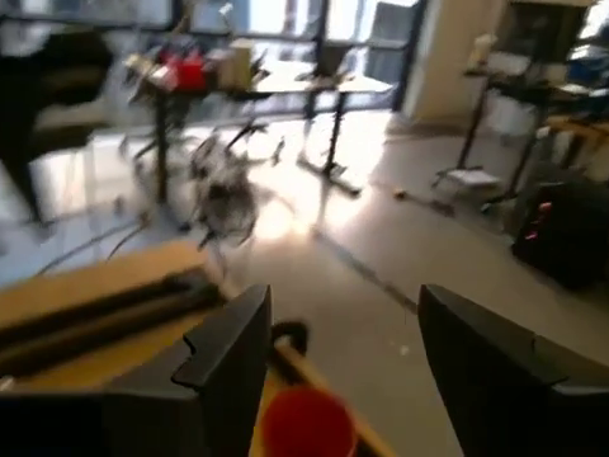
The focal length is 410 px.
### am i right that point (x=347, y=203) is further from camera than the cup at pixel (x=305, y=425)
Yep.

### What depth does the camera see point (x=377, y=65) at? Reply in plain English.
It's roughly 15.3 ft from the lens.

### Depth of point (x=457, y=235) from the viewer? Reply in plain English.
Around 8.9 ft.

